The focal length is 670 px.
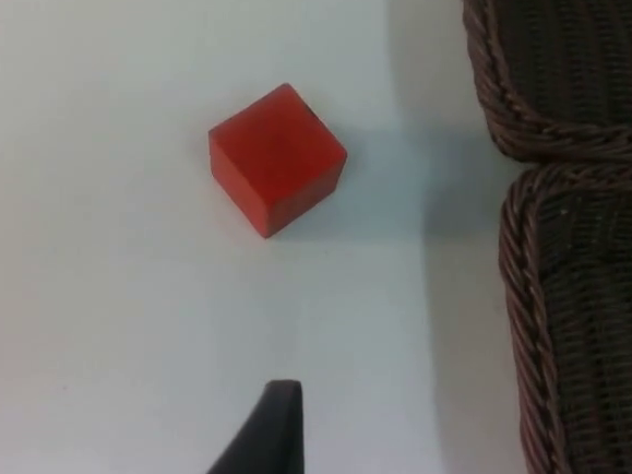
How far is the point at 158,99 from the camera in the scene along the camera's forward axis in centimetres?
37.3

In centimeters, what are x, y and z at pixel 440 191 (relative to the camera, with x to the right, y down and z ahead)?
(7.0, -2.6, 37.7)

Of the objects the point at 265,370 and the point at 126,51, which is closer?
the point at 265,370

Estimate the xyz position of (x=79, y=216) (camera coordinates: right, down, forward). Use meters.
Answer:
(-0.121, -0.010, 0.346)

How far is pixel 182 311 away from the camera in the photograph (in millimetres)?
337

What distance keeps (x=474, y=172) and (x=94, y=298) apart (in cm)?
21.8

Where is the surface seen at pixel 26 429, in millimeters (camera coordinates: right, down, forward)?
(-133, 89, 311)

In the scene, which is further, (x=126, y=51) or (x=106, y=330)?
(x=126, y=51)

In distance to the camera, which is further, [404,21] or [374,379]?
[404,21]

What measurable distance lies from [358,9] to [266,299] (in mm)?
190

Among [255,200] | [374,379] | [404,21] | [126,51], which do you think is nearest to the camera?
[255,200]

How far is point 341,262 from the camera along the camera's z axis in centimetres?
35.6

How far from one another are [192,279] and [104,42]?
0.147m

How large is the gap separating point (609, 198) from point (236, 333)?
19.8 cm

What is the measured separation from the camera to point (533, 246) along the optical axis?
0.305 m

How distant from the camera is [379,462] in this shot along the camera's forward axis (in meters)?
0.326

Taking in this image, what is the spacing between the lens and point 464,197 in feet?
1.242

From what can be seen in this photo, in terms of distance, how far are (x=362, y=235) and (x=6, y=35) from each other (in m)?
0.225

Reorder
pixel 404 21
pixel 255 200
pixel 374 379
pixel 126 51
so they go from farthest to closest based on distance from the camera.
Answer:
pixel 404 21 > pixel 126 51 > pixel 374 379 > pixel 255 200

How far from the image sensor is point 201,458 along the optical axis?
12.46 inches

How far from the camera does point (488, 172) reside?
38.6 cm

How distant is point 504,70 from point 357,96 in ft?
0.314

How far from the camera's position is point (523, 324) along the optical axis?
0.293m
